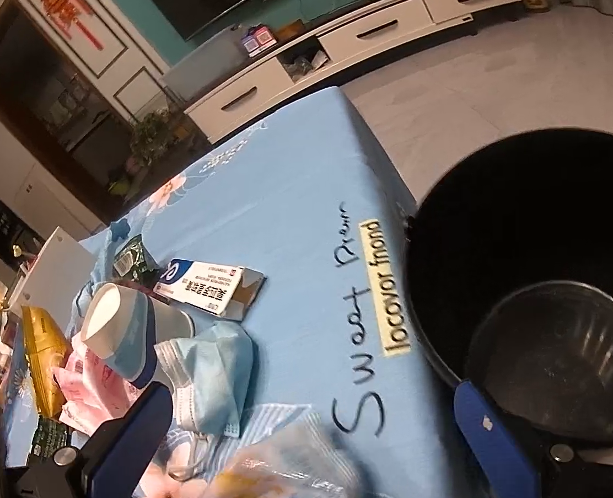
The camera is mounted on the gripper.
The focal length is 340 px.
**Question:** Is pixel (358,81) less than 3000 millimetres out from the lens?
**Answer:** Yep.

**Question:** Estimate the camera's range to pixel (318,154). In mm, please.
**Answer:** About 358 millimetres.

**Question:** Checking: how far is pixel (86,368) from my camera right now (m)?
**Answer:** About 0.198 metres.

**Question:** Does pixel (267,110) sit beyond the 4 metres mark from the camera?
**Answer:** Nope.

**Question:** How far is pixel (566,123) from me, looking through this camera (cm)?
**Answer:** About 73.6 centimetres.

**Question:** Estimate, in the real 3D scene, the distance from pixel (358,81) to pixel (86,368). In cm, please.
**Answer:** About 180.8 centimetres.

